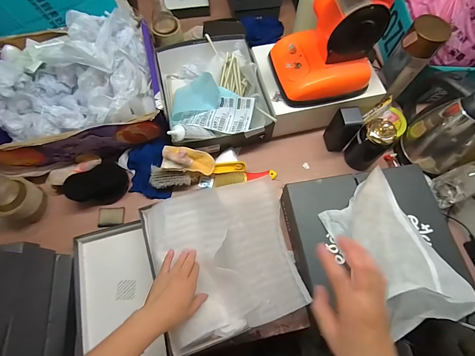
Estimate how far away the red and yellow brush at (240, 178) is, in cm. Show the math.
Edges: (213, 181), (276, 172)
True size parallel to the image plane ≈ 16.5 cm
Size in pixels = sqrt((276 - 213)^2 + (181 - 172)^2) = 64 px
Focal length ≈ 270 px
Depth = focal length * true size / size in pixels = 270 * 16.5 / 64 = 69.6 cm
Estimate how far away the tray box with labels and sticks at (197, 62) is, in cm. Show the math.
Edges: (203, 37), (223, 149)
True size parallel to the image plane ≈ 31.0 cm
Size in pixels = sqrt((223 - 203)^2 + (149 - 37)^2) = 114 px
Depth = focal length * true size / size in pixels = 270 * 31.0 / 114 = 73.4 cm
